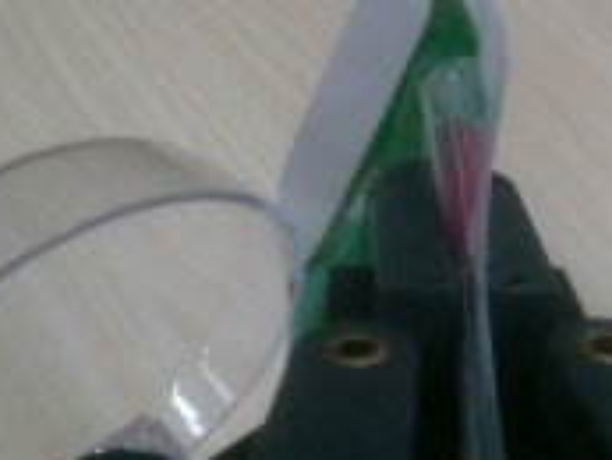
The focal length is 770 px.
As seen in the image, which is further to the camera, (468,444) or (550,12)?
(550,12)

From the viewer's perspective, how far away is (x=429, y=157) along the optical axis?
10.4cm

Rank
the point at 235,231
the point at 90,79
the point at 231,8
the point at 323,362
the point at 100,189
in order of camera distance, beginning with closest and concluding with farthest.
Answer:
the point at 323,362 → the point at 100,189 → the point at 235,231 → the point at 90,79 → the point at 231,8

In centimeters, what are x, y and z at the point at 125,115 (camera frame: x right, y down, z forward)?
(-7.6, -5.0, 33.2)

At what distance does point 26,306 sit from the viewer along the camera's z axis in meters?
0.287

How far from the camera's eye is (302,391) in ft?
0.218

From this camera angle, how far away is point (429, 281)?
3.18 inches

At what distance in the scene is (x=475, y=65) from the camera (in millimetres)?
100

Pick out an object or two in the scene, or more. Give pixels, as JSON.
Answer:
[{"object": "clear round container", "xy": [58, 330]}]

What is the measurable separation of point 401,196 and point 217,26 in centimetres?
28.4

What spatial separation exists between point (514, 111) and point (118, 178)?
0.278m

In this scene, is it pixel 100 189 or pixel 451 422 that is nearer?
pixel 451 422

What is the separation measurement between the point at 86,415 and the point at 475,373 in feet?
0.715

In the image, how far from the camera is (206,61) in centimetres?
35.0

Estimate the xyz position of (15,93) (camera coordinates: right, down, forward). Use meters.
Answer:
(-0.122, -0.058, 0.331)

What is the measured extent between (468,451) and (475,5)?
60mm

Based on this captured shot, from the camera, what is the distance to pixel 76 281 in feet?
0.963

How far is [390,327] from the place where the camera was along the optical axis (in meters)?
0.074
